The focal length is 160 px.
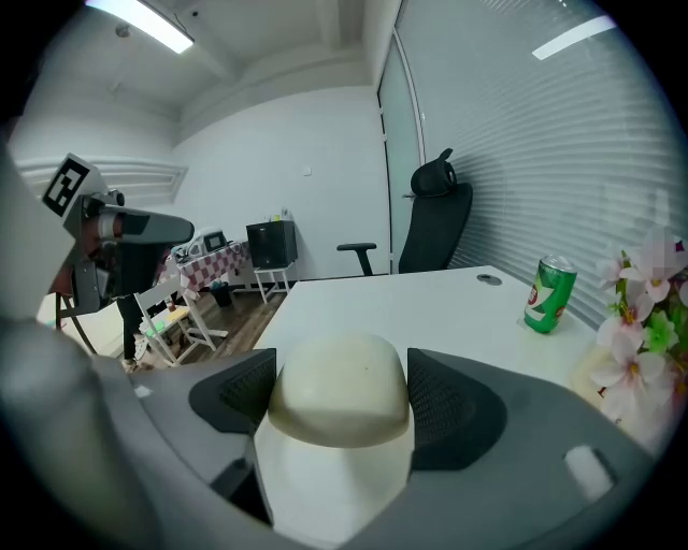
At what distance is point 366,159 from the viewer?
160.9cm

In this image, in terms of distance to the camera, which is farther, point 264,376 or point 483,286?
point 483,286

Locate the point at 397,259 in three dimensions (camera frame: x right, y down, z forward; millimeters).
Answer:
(606, -153, 1776)

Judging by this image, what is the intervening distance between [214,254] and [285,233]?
0.721 m

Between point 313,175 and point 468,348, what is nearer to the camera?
point 468,348

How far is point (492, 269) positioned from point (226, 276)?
2.836m

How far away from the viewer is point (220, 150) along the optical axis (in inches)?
60.21

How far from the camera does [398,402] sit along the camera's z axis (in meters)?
0.060

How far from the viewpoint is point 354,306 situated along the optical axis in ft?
1.033

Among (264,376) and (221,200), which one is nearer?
(264,376)

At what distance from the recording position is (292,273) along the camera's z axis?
2131mm

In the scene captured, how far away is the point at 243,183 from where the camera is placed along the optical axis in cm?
170.7

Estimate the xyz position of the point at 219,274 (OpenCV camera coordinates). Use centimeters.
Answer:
(-109.6, 1.4, 123.6)

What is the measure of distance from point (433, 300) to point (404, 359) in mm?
162

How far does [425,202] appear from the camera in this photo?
2.322 ft

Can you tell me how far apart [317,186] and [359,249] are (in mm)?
1200

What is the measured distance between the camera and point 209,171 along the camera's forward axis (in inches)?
63.94

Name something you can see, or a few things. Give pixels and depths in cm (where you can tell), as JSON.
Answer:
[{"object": "bun", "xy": [338, 400], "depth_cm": 6.0}, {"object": "plate", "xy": [333, 485]}]
